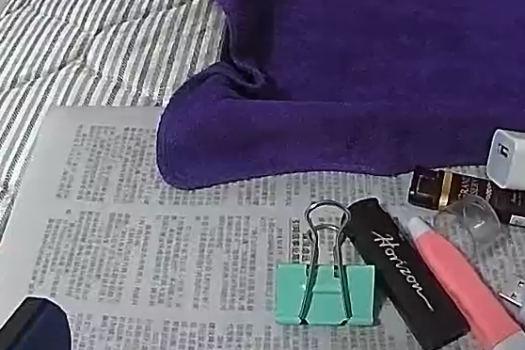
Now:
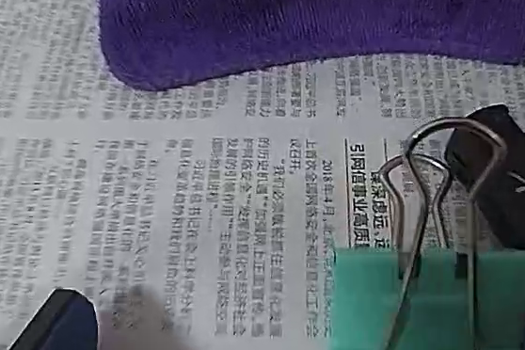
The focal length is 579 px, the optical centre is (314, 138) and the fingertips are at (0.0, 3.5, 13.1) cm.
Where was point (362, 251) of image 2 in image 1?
[290, 269]
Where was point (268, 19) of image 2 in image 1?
[250, 153]
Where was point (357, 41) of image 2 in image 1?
[299, 165]
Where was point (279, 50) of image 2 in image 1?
[256, 170]
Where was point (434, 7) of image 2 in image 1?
[340, 147]
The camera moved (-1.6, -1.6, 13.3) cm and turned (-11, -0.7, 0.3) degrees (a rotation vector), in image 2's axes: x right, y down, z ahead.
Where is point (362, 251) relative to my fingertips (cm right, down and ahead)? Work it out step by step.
In image 1: (290, 269)
Lens distortion: small
Without the rotation = (290, 269) rotated by (11, 0.7, -0.3) degrees = (298, 156)
Disparity in y = 156 − 251 = -95 px
Pixels from centre = 156 − 138 = 18 px
Depth = (focal length × move down − pixels from centre × move ahead) / disparity = (579 × (-1.6) − 18 × 13.3) / (-95) = (-926.4 − 239.4) / (-95) = -1165.8 / (-95) = 12.3 cm
Right of the camera = (x − centre x) × depth / focal length = (362 − 314) × 12.3 / 579 = 1.0 cm
Down from the camera = (y − centre y) × depth / focal length = (251 − 138) × 12.3 / 579 = 2.4 cm
From the fingertips = (right, down, depth) − fingertips = (1.0, 2.4, 12.3) − (0.0, 3.5, 13.1) = (1.0, -1.1, -0.8) cm
Between the fingers? maybe
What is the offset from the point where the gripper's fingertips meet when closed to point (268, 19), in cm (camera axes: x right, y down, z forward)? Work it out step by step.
In image 1: (250, 153)
Lens distortion: too large to triangulate
Estimated depth ≈ 15.0 cm
Right of the camera = (x − centre x) × depth / focal length = (268 − 314) × 15.0 / 579 = -1.2 cm
Down from the camera = (y − centre y) × depth / focal length = (19 − 138) × 15.0 / 579 = -3.1 cm
From the fingertips = (right, down, depth) − fingertips = (-1.2, -3.1, 15.0) − (0.0, 3.5, 13.1) = (-1.2, -6.6, 1.9) cm
Between the fingers? no
